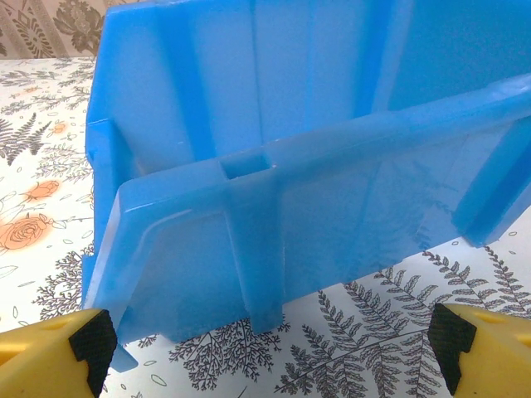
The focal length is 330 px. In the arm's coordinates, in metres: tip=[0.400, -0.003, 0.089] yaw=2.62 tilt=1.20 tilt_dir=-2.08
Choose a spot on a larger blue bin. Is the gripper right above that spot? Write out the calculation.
Larger blue bin: at (257, 186)
Where the gripper would land: (278, 388)
Offset right in the image ≈ -0.002 m
Offset up in the image ≈ 0.021 m
Image right, in the arm's axes = (cos(yaw), sin(yaw)) = (cos(2.62), sin(2.62)) = (-0.867, 0.498)
Image up, in the arm's axes = (-sin(yaw), cos(yaw)) = (-0.498, -0.867)
Move = offset right × image right + offset up × image up = -0.002 × (-0.867, 0.498) + 0.021 × (-0.498, -0.867) = (-0.009, -0.019) m
New position = tip + move = (0.400, -0.003) + (-0.009, -0.019) = (0.391, -0.022) m
Distance to move = √((-0.009)² + (-0.019)²) = 0.021 m
Lined up (within 0.02 m)? 0.021 ≥ 0.02, so no
